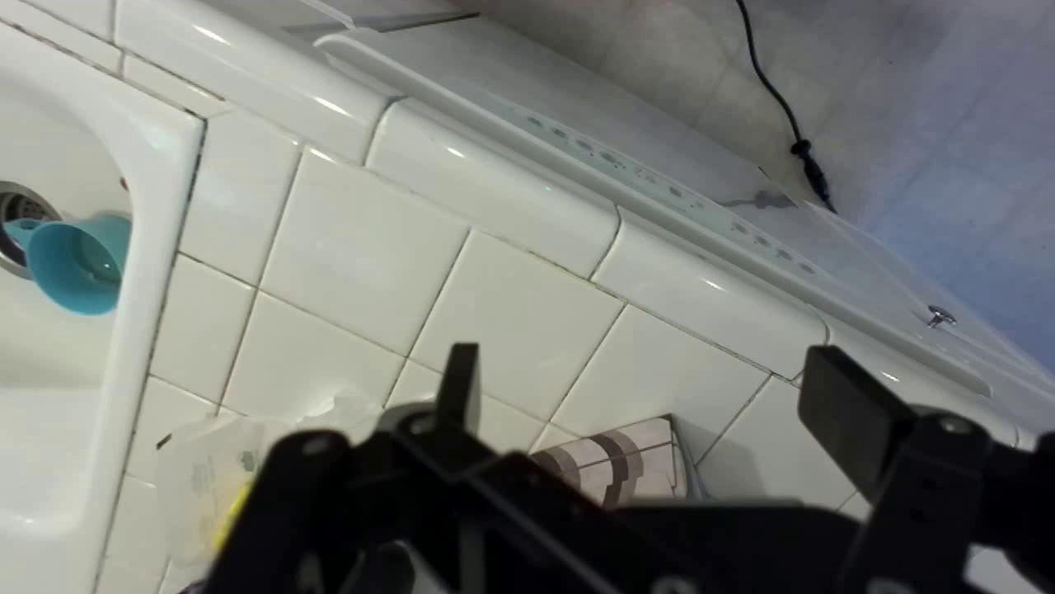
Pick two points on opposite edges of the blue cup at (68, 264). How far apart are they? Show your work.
Physical span ≈ 9.0 cm
Edges: (67, 221), (71, 311)
Span in pixels = √((71 - 67)² + (311 - 221)²) = 90 px
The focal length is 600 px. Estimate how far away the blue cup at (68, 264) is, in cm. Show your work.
Depth = focal length × physical span / span in pixels = 600 × 9.0 / 90 = 60.0 cm
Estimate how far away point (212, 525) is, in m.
0.488
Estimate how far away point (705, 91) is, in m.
1.213
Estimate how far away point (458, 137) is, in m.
0.363
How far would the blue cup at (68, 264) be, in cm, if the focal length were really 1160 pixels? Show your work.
Depth = focal length × physical span / span in pixels = 1160 × 9.0 / 90 = 116.0 cm
